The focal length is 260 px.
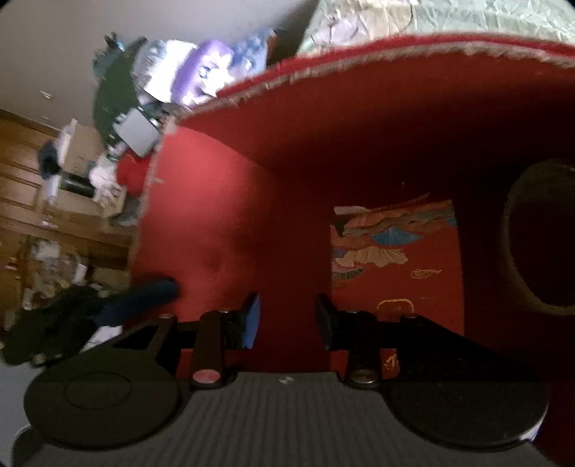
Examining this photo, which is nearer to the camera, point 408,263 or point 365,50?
point 365,50

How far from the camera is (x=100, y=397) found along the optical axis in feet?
0.131

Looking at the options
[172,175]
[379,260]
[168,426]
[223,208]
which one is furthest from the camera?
[223,208]

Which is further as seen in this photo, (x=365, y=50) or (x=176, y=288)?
(x=176, y=288)

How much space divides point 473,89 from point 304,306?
200 millimetres

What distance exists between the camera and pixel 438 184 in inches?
6.85

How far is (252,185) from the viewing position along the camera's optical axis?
9.93 inches

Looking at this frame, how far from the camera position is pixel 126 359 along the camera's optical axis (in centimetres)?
5.6

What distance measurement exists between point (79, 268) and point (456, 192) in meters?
2.174

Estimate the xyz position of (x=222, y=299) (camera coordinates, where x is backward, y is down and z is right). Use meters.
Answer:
(-0.235, 0.059, -0.057)

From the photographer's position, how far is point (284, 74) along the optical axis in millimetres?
113

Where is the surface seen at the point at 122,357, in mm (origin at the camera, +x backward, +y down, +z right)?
(-57, 33, -44)

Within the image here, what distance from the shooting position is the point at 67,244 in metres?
1.634

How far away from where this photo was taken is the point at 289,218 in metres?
0.257

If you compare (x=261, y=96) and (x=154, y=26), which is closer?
(x=261, y=96)

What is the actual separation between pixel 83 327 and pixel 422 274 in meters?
0.201

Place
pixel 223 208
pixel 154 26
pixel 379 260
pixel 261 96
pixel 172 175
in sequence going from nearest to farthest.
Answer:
pixel 261 96 → pixel 379 260 → pixel 172 175 → pixel 223 208 → pixel 154 26

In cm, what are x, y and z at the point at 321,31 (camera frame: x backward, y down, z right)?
(-29.7, -28.5, 5.0)

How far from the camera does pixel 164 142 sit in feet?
0.579

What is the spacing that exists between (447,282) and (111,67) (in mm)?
732

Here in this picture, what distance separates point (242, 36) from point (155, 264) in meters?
0.613

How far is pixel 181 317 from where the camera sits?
0.201 m

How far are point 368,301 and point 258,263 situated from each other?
13.3 centimetres
